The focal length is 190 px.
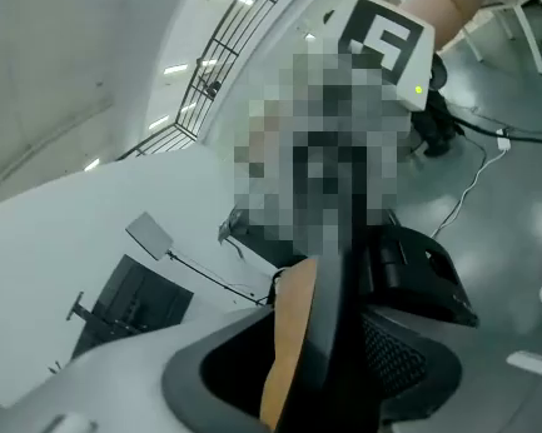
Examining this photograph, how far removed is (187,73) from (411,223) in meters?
8.876

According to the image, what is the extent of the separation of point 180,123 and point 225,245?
5016 millimetres

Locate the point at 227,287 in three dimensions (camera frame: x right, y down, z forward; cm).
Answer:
(-45.6, 70.8, 187.7)

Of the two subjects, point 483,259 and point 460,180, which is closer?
point 483,259

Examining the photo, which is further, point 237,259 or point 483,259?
point 237,259

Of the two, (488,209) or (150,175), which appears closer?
(488,209)

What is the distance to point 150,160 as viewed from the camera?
2.422m

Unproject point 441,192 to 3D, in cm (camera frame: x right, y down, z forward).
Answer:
(129.6, -19.1, 107.2)

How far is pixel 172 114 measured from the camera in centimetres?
765.7

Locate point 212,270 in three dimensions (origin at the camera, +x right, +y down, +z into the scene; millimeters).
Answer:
(-608, 548, 1910)

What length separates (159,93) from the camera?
5.976 m

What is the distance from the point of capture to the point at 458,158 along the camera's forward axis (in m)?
1.017

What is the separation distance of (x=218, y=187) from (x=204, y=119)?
9.478ft

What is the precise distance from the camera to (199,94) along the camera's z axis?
451.2 centimetres

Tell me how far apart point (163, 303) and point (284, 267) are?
3.734ft

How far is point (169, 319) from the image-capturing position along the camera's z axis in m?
1.433

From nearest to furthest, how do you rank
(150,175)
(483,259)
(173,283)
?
1. (483,259)
2. (173,283)
3. (150,175)

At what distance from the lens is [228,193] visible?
9.229ft

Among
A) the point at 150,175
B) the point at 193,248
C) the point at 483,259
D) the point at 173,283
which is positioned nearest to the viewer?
the point at 483,259

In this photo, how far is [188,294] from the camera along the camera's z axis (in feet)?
5.272

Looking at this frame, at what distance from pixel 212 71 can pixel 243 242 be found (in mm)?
4577

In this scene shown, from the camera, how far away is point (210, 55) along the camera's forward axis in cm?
373.2

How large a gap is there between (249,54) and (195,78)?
6.265ft
